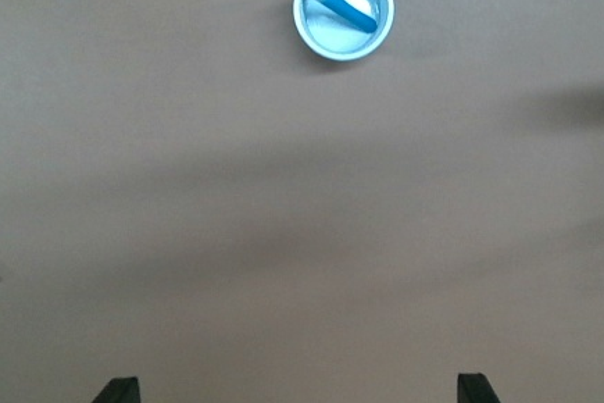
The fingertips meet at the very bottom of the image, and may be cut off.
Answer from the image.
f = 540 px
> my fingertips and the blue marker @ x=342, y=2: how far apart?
Around 42.9 cm to the blue marker @ x=342, y=2.
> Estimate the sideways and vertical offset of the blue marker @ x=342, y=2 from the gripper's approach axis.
Shift 2.1 cm to the right and 19.7 cm up.
